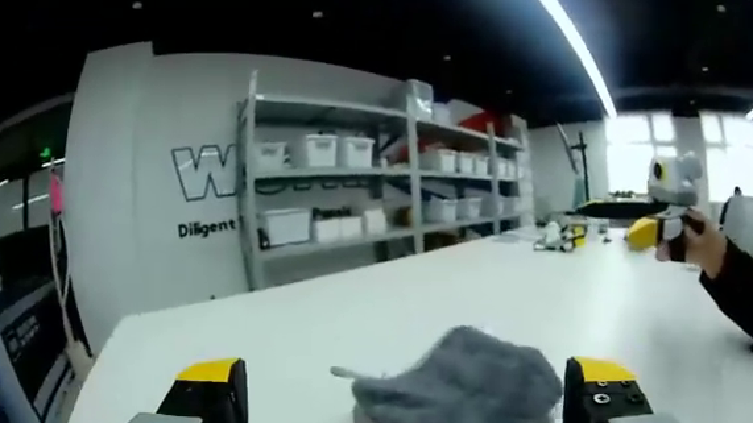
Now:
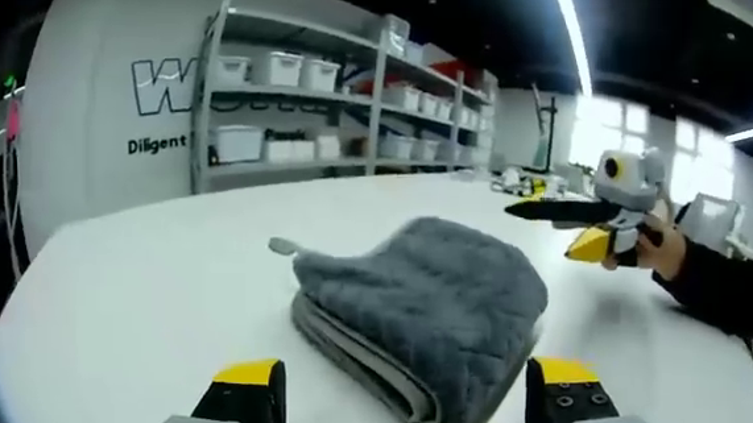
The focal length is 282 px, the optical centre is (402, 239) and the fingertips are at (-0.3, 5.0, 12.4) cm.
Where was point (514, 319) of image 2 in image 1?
[524, 421]
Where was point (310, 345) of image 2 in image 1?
out of view
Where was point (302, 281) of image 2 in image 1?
[358, 400]
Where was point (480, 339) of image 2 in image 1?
out of view
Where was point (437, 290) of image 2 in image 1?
[461, 403]
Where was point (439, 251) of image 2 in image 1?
[466, 365]
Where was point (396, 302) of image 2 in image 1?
[429, 420]
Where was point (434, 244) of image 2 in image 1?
[462, 359]
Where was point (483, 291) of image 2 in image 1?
[498, 400]
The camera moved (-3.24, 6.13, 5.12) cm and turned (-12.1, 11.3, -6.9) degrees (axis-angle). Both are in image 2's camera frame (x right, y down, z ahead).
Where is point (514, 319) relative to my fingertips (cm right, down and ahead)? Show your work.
Same point in image 1: (524, 421)
Lens distortion: too large to triangulate
Depth ~ 16.7 cm
Right of the camera ~ 7.3 cm
Down from the camera ~ 5.2 cm
Offset = (right, down, depth) - fingertips = (7.3, 5.2, 16.7) - (-0.3, 5.0, 12.4) = (7.6, 0.2, 4.3) cm
Would closing now pinch that exact spot? no
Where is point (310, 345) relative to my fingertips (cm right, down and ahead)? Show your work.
Same point in image 1: out of view, so can't triangulate
Depth ~ 19.2 cm
Right of the camera ~ -6.9 cm
Down from the camera ~ 7.9 cm
Offset = (right, down, depth) - fingertips = (-6.9, 7.9, 19.2) - (-0.3, 5.0, 12.4) = (-6.6, 2.9, 6.8) cm
Would closing now pinch that exact spot? no
